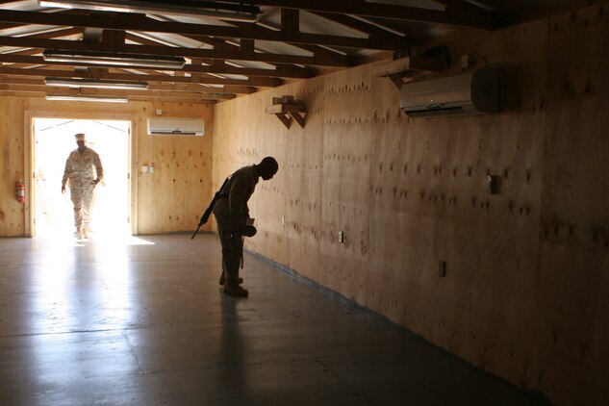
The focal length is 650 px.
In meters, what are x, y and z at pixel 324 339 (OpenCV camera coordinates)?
(0.16, 1.07, 5.09)

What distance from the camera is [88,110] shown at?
34.9 ft

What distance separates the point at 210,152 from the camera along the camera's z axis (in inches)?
450

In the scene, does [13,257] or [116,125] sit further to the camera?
[116,125]

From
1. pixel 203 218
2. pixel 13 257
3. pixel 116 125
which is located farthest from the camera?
pixel 116 125

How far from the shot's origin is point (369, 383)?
4137 mm

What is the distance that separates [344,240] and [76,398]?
3147 millimetres

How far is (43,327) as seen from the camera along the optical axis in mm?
5203

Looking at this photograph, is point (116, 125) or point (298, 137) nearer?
point (298, 137)

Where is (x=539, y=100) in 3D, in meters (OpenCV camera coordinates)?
(1.37, -0.60, 3.79)

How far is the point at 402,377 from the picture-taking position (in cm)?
425

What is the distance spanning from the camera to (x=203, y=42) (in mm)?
6910

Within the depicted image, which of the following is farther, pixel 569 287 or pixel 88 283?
pixel 88 283

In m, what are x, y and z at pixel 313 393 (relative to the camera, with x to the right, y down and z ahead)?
(0.05, 1.16, 3.95)

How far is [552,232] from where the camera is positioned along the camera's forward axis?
145 inches

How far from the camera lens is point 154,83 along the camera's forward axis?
8.77 meters

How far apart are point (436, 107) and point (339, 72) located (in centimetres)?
215

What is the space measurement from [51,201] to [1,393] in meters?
10.1

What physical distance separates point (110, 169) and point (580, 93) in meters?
13.1

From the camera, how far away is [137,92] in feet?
31.3

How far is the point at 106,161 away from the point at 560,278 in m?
13.1

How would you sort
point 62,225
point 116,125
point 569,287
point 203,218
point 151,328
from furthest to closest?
1. point 116,125
2. point 62,225
3. point 203,218
4. point 151,328
5. point 569,287

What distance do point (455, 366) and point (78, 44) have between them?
4043 mm
